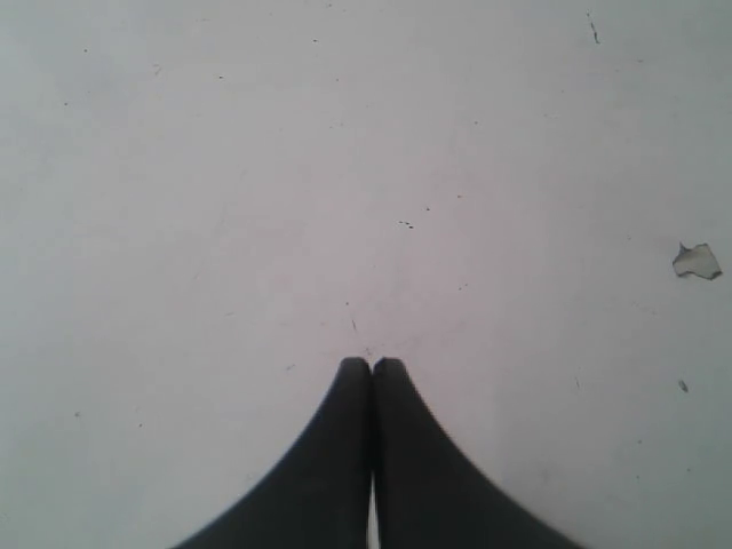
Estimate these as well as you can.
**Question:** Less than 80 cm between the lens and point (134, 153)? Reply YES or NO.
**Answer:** YES

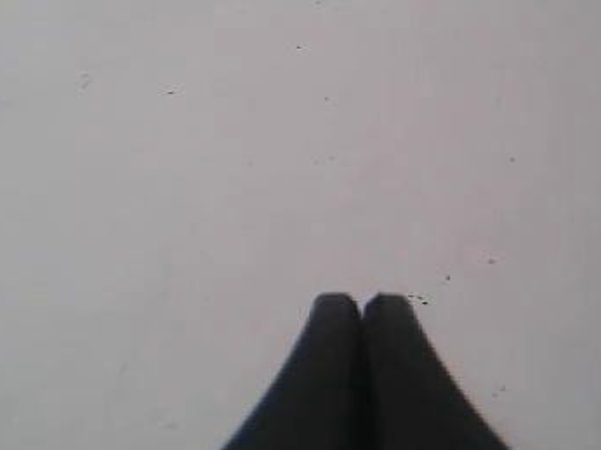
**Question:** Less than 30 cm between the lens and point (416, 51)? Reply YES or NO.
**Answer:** NO

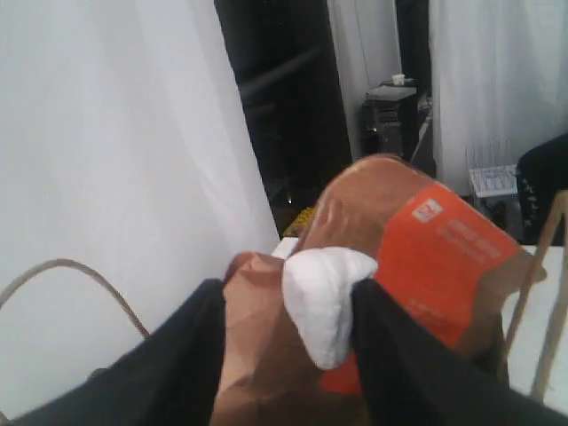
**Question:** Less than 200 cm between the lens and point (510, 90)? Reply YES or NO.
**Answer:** YES

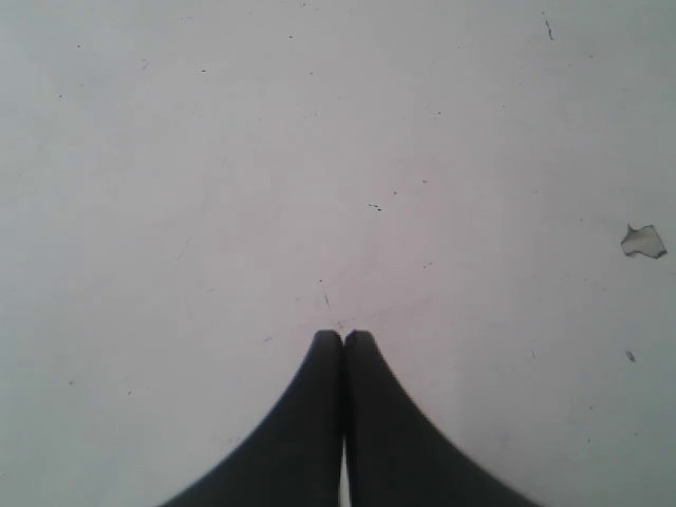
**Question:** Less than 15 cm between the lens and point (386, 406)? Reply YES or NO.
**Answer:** YES

